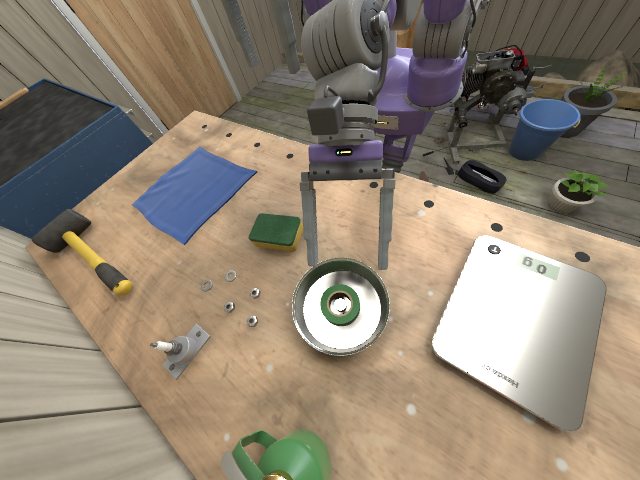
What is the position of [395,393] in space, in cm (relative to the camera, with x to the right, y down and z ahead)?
(10.4, 21.2, 33.2)

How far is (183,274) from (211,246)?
78mm

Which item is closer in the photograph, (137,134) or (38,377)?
(38,377)

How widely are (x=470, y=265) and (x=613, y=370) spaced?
0.647 ft

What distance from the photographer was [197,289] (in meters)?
0.472

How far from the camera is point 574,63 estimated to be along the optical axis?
7.911 feet

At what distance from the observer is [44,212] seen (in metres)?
0.717

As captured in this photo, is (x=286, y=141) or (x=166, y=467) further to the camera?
(x=286, y=141)

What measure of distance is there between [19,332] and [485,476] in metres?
0.663

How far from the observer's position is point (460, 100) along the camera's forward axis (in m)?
1.588

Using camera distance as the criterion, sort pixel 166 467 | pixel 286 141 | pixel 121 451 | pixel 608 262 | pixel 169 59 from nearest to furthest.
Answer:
pixel 121 451, pixel 166 467, pixel 608 262, pixel 286 141, pixel 169 59

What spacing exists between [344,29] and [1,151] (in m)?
1.177

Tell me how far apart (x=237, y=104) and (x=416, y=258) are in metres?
2.789

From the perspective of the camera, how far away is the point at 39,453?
23.8 centimetres

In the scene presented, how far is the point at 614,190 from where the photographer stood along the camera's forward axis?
1334mm

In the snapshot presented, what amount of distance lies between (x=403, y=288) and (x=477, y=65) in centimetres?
168.1

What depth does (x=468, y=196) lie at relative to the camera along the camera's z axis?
1.534 feet

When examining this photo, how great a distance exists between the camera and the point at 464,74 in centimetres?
147.9

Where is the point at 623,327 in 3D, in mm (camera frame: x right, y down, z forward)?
(408, 118, 323)

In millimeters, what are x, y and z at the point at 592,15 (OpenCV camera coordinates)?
(2484, -2046, 2189)

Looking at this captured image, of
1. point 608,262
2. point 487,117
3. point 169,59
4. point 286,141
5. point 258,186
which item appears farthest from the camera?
point 169,59

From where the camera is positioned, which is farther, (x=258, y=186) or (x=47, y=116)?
(x=47, y=116)

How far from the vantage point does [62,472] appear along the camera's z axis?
0.236m
